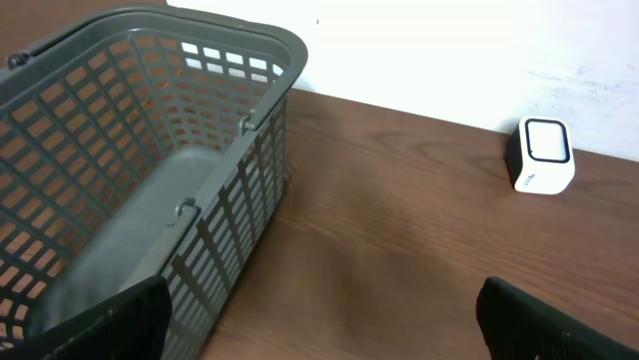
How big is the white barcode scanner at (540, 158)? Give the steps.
Actual size ≈ 13.7 cm
Endpoints: (540, 117), (540, 193)
Size in the image = 193 - 117 = 76 px
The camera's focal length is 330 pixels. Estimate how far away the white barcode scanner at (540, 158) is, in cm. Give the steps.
Depth = focal length × actual size / size in the image = 330 × 13.7 / 76 = 59.5 cm
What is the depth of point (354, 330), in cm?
44.4
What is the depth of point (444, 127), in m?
0.69
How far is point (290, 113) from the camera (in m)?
0.72
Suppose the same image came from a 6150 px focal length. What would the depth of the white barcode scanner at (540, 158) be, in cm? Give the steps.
Depth = focal length × actual size / size in the image = 6150 × 13.7 / 76 = 1108.6 cm
